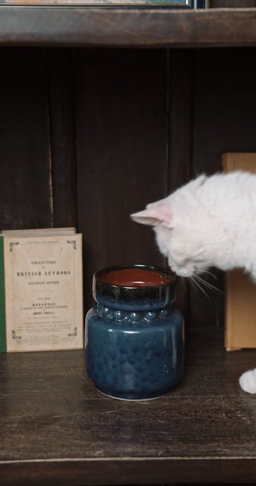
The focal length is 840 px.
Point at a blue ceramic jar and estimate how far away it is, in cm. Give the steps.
Pixel: (134, 332)
Opposite edges: (134, 265), (135, 399)
Apparent size = sqrt((135 - 134)**2 + (399 - 265)**2) = 134 px
Actual size ~ 14.0 cm
Distance = focal length * actual size / apparent size = 840 * 14.0 / 134 = 87.8 cm
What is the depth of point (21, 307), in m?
1.00
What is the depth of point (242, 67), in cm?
103.6
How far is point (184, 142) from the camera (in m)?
1.04
